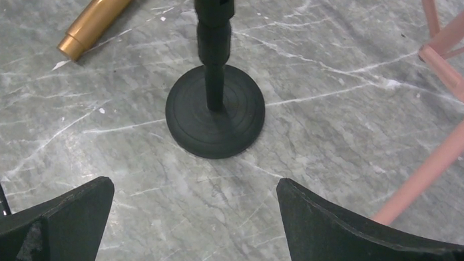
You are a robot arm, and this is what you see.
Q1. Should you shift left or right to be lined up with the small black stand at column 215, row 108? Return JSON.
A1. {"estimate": "right"}

